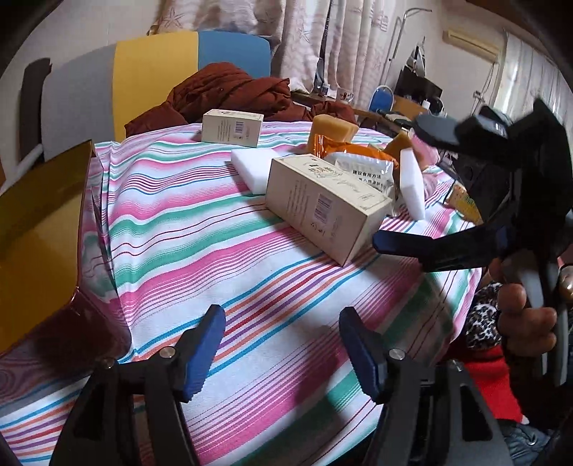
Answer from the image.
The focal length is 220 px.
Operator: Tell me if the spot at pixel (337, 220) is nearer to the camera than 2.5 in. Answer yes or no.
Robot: no
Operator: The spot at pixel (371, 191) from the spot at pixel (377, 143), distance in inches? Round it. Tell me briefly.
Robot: Just about 19 in.
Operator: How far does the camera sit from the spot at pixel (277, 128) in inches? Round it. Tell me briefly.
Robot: Somewhere near 17 in.
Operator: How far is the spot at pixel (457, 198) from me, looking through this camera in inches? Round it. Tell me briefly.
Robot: Estimated at 12 in.
